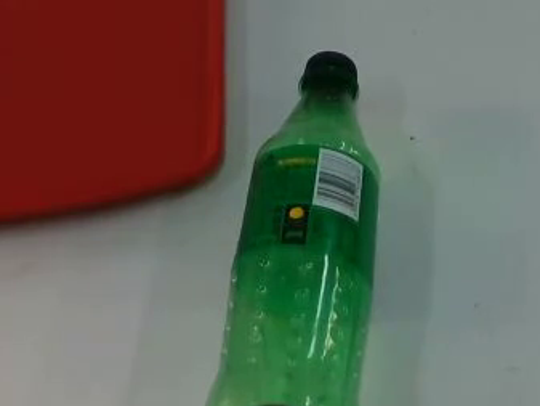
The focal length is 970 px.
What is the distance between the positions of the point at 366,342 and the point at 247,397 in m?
0.090

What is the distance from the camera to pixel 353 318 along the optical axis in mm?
408

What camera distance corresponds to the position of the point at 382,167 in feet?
1.692

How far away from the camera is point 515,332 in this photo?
44.4cm

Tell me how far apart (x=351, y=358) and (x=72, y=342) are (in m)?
0.140

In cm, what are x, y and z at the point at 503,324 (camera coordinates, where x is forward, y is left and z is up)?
(44.7, -10.8, -5.7)

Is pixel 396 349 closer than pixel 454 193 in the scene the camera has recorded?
Yes

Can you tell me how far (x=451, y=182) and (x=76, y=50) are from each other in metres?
0.240

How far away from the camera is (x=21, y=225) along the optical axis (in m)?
0.513

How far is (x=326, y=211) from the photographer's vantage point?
42.7cm

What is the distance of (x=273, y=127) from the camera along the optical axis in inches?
21.33

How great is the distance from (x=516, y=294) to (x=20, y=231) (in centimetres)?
25.1

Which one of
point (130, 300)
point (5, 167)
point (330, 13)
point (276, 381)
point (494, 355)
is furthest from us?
point (330, 13)

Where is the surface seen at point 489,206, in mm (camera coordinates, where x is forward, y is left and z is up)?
(492, -112, -2)

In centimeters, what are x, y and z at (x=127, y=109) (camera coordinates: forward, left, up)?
(55.7, 8.0, 5.2)

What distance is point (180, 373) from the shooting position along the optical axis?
448 mm

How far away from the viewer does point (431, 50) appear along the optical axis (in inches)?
22.42

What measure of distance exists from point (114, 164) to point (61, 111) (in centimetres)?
5.4

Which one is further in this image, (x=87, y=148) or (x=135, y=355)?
(x=87, y=148)

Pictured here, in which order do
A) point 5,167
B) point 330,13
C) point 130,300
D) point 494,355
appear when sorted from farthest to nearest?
point 330,13
point 5,167
point 130,300
point 494,355

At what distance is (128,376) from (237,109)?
0.568ft

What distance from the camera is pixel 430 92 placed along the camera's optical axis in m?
0.548
